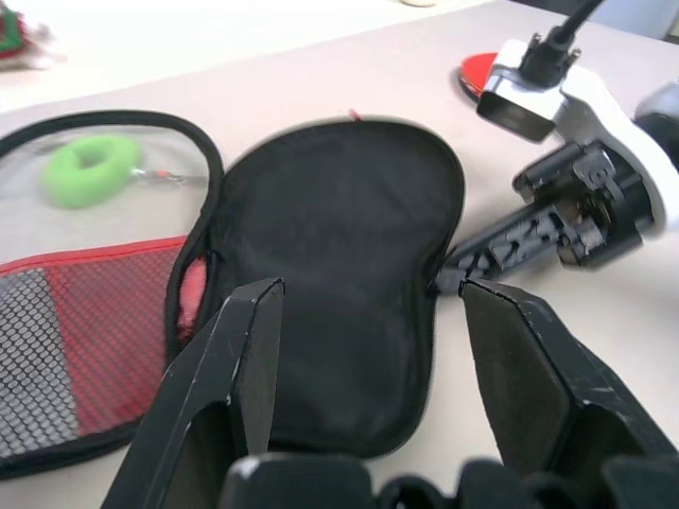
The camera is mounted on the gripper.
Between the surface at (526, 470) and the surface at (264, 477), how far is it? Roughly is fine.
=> 46 millimeters.
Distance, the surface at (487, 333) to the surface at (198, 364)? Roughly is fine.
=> 60 millimeters.
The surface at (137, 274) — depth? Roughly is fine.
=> 225 millimeters.
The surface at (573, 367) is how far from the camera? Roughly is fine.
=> 66 millimeters.
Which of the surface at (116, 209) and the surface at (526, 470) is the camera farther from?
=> The surface at (116, 209).
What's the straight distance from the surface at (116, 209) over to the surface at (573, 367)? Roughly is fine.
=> 270 millimeters.
